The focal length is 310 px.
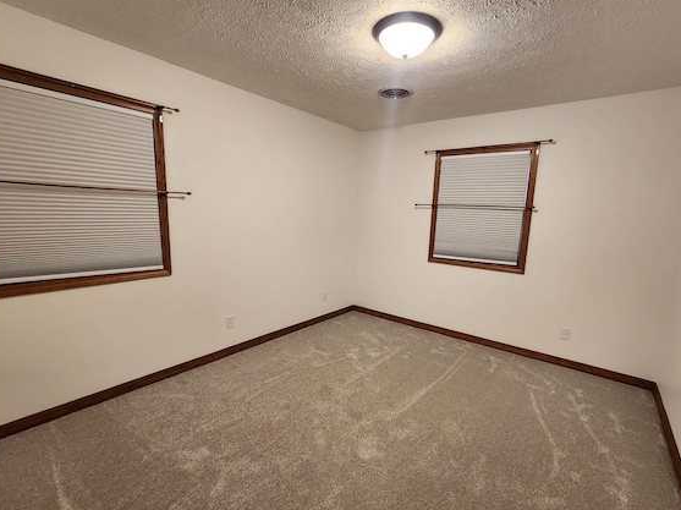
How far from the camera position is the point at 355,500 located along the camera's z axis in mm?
1530

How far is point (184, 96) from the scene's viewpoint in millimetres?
2620

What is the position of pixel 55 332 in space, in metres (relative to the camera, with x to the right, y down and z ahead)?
(-1.85, 0.51, 2.15)

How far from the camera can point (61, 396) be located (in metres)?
2.20

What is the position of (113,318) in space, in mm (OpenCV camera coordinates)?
(-1650, 470, 2388)

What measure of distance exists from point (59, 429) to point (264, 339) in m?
1.70

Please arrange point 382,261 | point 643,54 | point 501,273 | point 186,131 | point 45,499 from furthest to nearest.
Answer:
1. point 382,261
2. point 501,273
3. point 186,131
4. point 643,54
5. point 45,499

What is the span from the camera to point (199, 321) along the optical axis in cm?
289

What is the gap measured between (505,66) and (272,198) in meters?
2.33

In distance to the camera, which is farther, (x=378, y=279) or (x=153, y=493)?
(x=378, y=279)

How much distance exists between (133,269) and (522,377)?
3.36 meters

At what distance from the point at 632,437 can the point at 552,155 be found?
2.35 m

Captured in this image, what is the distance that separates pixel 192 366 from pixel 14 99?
7.08ft

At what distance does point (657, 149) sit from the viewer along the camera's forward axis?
2410 millimetres

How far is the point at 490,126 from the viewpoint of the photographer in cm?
323

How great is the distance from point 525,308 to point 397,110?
8.04 feet

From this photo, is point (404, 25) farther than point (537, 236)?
No

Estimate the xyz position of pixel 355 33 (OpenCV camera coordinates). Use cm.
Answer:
(10, -133, 193)

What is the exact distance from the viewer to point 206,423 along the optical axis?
6.95 feet

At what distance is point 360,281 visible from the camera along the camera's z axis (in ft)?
15.0

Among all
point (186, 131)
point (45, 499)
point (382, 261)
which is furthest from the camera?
point (382, 261)

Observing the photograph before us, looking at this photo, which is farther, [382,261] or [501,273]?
[382,261]

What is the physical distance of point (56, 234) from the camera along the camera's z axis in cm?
214
